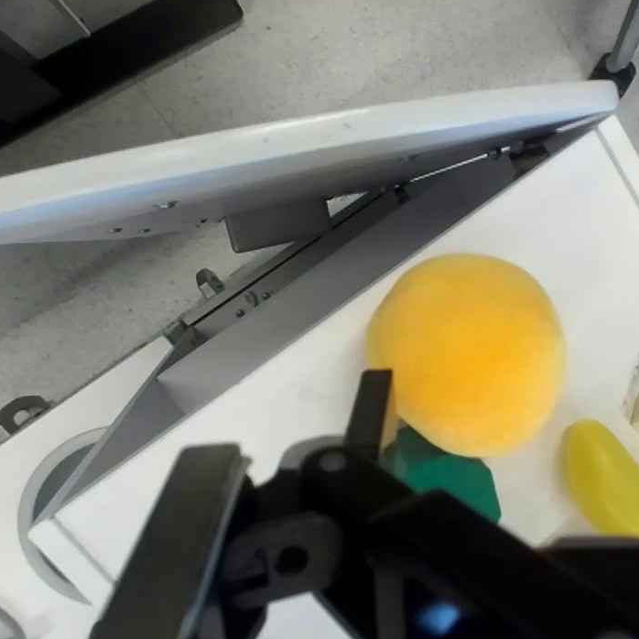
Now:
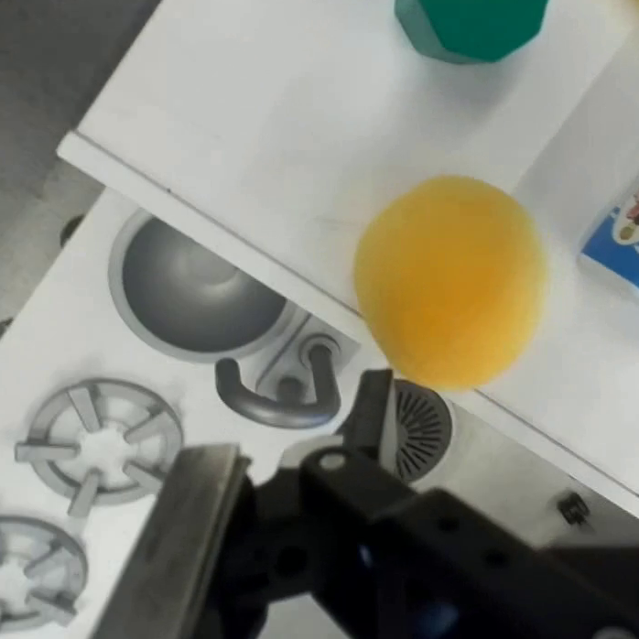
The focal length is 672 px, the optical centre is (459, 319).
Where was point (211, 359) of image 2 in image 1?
hidden
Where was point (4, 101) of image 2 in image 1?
[1, 258]
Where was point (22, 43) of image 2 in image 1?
hidden
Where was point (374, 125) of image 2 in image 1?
hidden
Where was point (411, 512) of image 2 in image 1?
on the gripper
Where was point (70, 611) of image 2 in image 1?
out of view
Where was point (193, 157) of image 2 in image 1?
hidden
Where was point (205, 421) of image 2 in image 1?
out of view
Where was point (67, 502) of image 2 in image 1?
out of view
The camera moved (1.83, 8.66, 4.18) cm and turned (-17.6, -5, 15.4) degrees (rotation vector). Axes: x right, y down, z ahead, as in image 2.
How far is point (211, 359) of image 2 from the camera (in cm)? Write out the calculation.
Match in image 1: hidden, so can't triangulate
Depth ≈ 62.9 cm
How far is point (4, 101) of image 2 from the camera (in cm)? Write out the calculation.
Match in image 1: (1, 258)
Lens distortion: small
With the camera's turn undone = (1, 258) rotated by (17.6, 5, -15.4) degrees = (36, 170)
Parallax in y = 170 − 101 = 69 px
Pixels from centre = 170 − 319 = -149 px
Depth = (focal length × move down − pixels from centre × move ahead) ÷ parallax = (672 × 8.66 − (-149) × 4.18) ÷ 69 = (5819.52 − (-622.82)) ÷ 69 = 6442.34 ÷ 69 = 93.4 cm
